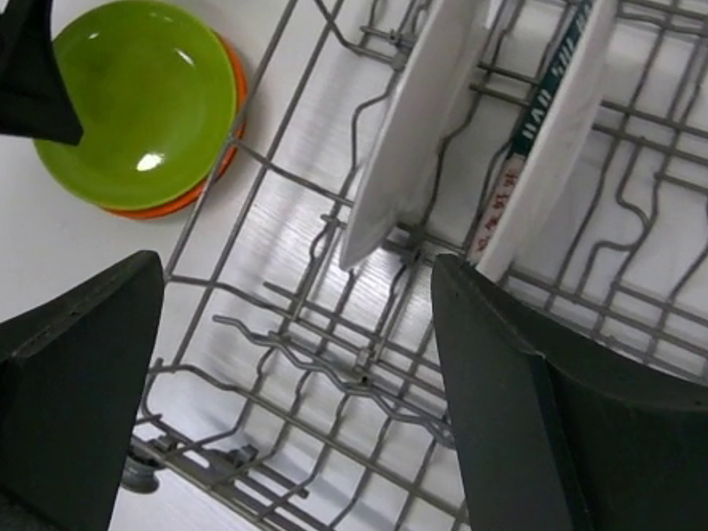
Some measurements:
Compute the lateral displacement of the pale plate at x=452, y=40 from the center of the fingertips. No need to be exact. 59mm right
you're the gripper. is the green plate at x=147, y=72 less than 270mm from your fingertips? No
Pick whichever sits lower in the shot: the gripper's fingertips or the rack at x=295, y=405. The rack at x=295, y=405
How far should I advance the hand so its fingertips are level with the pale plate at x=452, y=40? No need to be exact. ~127mm
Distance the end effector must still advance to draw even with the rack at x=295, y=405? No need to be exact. ~68mm
